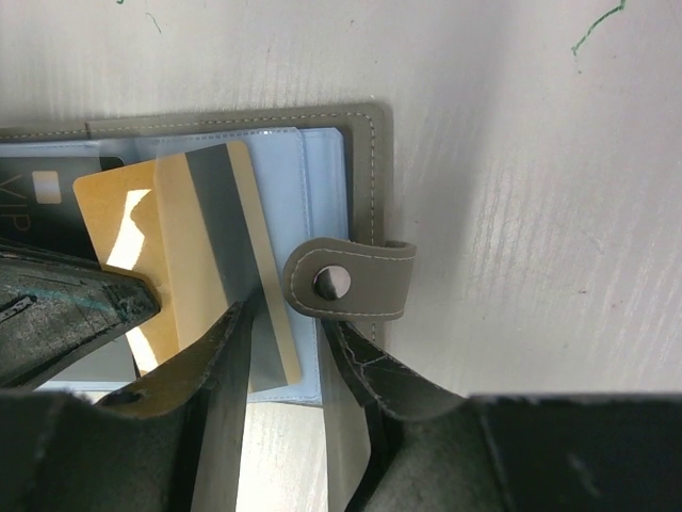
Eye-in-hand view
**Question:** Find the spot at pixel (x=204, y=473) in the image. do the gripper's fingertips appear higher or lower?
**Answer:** higher

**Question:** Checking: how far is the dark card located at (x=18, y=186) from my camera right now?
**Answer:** approx. 5.9 inches

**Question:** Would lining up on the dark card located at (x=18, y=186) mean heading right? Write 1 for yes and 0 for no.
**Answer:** 0

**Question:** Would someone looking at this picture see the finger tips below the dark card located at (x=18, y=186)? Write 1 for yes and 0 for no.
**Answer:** 1

